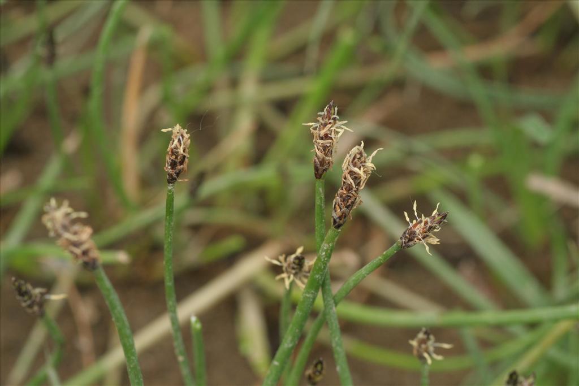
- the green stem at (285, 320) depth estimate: 6 in.
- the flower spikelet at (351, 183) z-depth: 5 in.
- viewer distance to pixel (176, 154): 5 in.
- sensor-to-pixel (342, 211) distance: 5 in.
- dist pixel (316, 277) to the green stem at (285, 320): 1 in.
